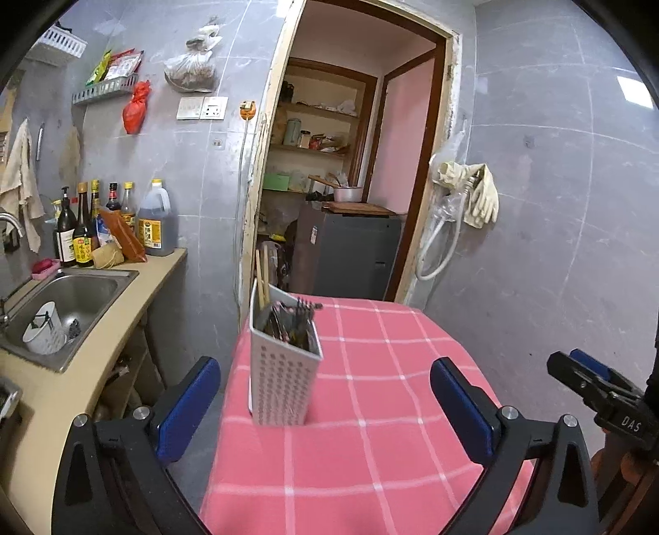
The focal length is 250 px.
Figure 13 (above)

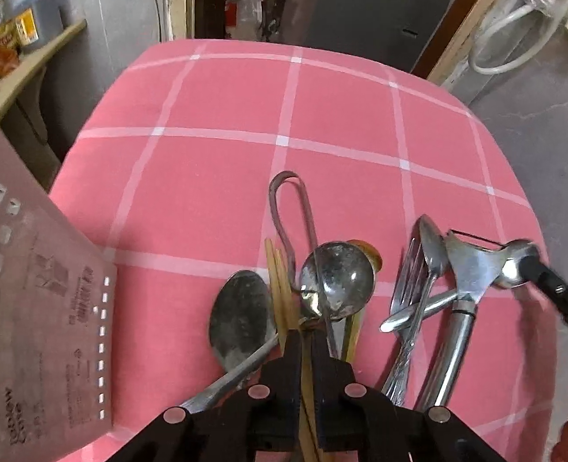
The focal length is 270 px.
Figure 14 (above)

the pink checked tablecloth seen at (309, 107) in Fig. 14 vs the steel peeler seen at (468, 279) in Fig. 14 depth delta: 0.08m
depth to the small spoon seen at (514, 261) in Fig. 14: 0.14m
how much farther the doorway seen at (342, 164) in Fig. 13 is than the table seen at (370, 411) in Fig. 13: 1.74m
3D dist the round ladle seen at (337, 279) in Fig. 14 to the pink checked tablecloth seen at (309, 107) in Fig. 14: 0.15m
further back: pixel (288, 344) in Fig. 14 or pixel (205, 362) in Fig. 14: pixel (205, 362) in Fig. 14
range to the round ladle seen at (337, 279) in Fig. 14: 0.14m
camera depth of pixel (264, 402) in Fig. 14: 0.07m
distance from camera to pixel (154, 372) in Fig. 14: 0.12m
